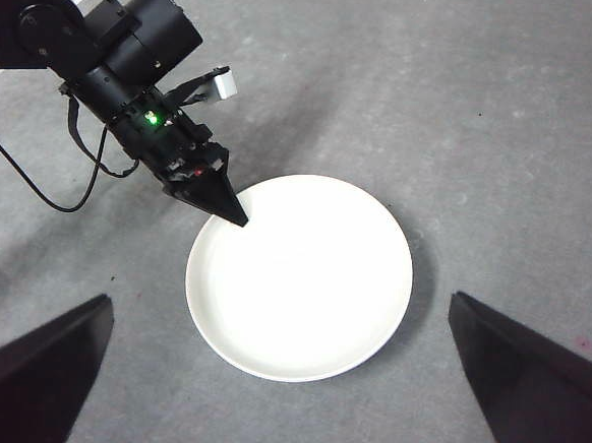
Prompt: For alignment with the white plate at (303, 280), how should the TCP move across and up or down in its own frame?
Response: You'd move 2.2 centimetres right and 16.1 centimetres down.

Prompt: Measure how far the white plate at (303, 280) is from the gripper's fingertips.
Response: Something like 32.1 centimetres.

